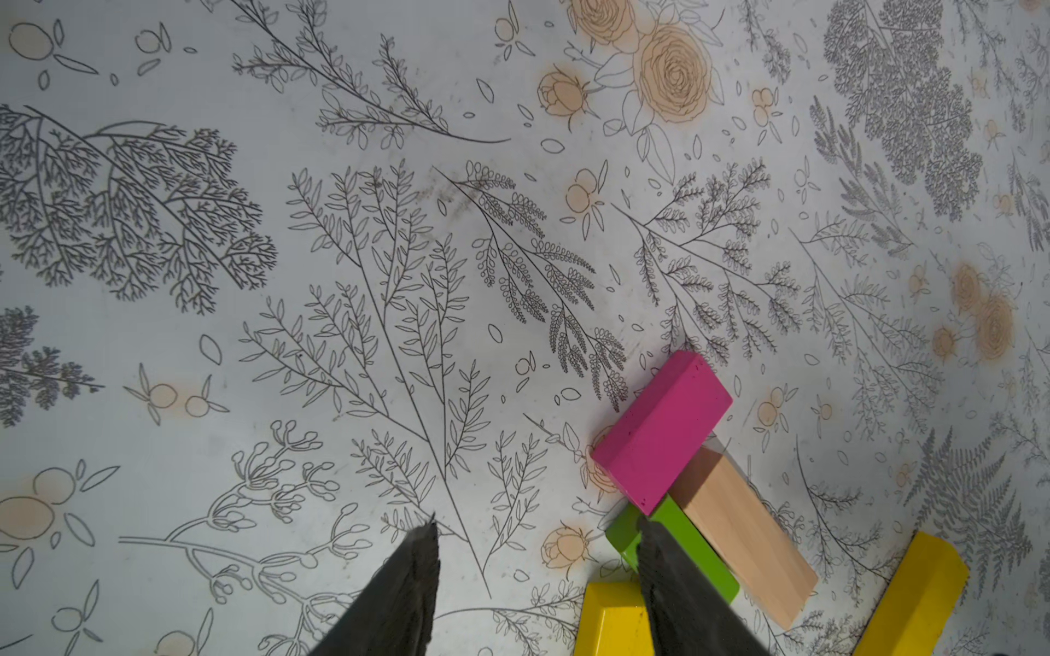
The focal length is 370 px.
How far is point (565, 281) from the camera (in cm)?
15.0
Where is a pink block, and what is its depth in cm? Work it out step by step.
Location: (654, 440)
Endpoints: (618, 486), (713, 371)
Apparent size = sqrt((713 - 618)^2 + (486 - 371)^2) = 149 px
True size ≈ 6.1 cm
Depth = focal length * true size / apparent size = 370 * 6.1 / 149 = 15.1 cm
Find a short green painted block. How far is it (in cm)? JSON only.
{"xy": [625, 538], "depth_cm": 15.2}
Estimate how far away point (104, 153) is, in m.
0.105
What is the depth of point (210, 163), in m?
0.113
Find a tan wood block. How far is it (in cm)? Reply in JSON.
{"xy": [712, 495], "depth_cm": 16.0}
